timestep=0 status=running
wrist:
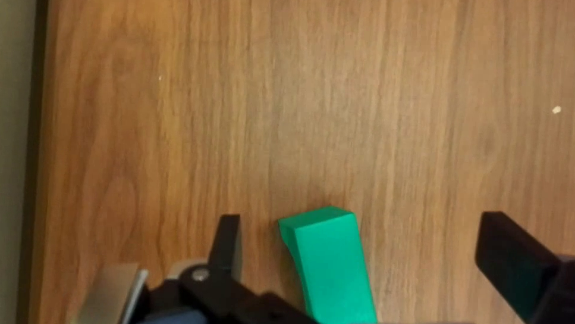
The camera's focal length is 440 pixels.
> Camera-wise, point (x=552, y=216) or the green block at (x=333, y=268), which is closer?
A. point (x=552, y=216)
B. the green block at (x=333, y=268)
B. the green block at (x=333, y=268)
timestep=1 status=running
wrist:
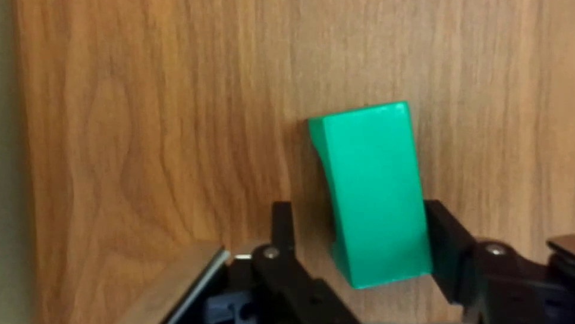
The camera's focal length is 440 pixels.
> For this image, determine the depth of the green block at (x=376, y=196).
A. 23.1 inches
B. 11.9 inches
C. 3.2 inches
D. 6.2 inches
D. 6.2 inches
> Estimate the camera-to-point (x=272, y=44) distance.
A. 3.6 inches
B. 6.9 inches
B. 6.9 inches
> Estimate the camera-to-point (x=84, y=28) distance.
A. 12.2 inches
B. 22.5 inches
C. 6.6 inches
C. 6.6 inches
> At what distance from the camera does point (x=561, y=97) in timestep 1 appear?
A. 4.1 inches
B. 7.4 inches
B. 7.4 inches
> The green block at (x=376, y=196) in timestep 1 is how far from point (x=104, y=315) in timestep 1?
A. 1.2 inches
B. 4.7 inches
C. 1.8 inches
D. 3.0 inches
B. 4.7 inches
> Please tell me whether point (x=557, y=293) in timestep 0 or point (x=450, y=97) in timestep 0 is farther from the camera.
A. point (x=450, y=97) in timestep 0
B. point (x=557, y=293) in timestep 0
A. point (x=450, y=97) in timestep 0
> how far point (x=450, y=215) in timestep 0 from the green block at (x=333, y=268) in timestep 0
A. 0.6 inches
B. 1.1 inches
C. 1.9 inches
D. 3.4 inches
D. 3.4 inches
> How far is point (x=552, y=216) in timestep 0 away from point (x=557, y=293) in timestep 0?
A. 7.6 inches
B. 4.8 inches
A. 7.6 inches
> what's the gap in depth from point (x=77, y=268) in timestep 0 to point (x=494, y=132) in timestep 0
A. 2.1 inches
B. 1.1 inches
A. 2.1 inches
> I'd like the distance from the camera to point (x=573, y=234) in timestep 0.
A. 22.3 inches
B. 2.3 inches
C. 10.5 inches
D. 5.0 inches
C. 10.5 inches
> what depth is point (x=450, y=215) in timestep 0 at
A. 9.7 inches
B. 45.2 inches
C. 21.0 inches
A. 9.7 inches
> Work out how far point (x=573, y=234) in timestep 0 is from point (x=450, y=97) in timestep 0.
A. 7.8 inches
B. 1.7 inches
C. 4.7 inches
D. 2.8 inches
C. 4.7 inches
